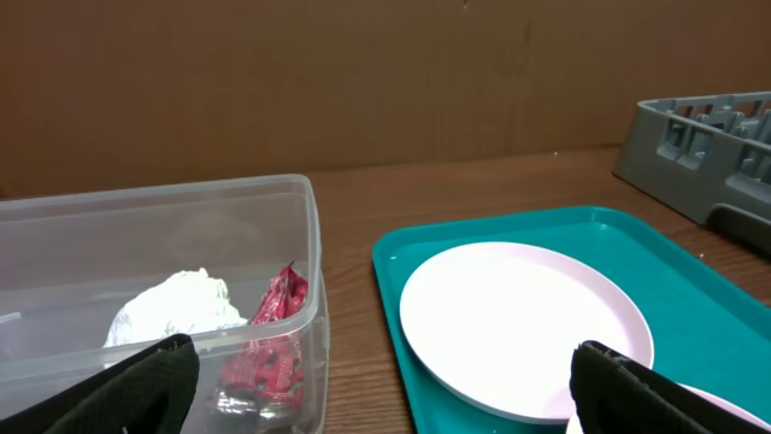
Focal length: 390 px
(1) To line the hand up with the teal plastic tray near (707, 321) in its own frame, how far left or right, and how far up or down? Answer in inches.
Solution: 10.4 in right and 5.7 in down
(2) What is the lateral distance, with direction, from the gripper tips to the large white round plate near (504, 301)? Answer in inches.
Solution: 4.0 in right
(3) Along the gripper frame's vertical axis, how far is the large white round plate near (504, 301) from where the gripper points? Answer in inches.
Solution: 5.6 in down
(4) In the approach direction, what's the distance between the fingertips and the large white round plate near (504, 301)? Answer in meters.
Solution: 0.204 m
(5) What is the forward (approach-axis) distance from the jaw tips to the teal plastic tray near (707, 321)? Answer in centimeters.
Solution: 17.9 cm
